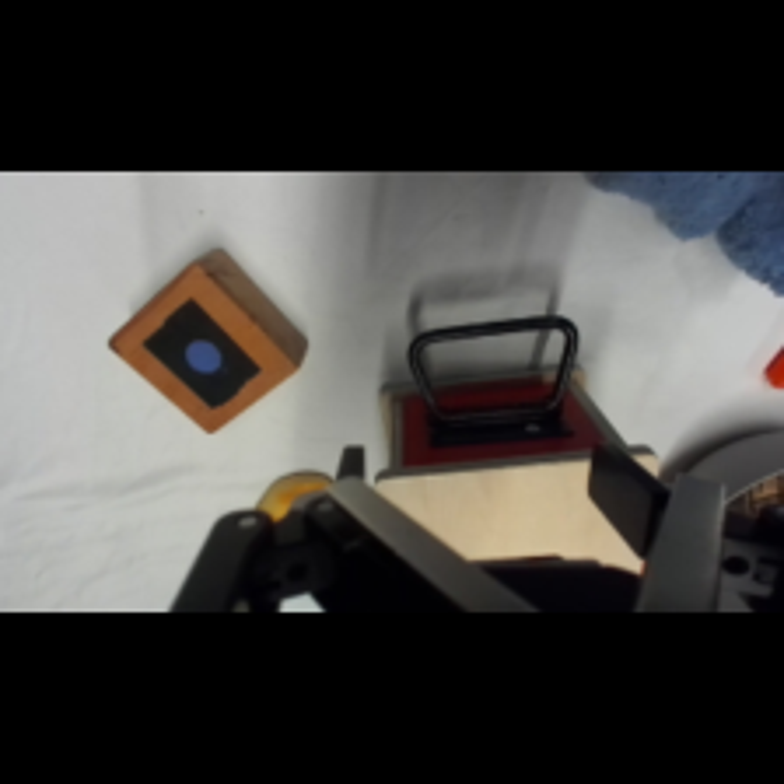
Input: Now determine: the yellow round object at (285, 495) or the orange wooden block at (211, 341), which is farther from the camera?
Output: yellow round object
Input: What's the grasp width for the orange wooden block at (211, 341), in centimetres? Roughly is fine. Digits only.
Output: 9
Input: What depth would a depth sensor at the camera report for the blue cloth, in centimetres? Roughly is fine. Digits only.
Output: 22
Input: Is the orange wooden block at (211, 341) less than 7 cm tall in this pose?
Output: yes
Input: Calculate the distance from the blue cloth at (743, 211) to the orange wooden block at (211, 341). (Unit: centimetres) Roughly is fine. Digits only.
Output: 31
